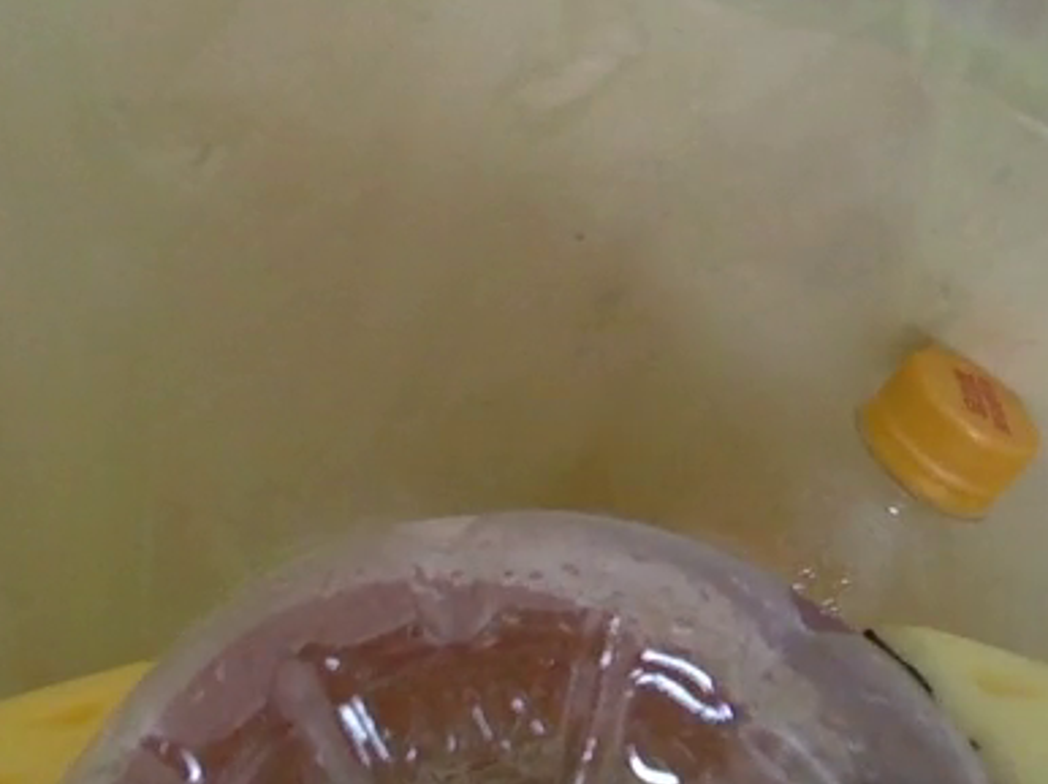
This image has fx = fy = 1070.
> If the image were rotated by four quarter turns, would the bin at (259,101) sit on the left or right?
left
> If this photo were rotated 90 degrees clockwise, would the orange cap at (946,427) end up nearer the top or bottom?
bottom
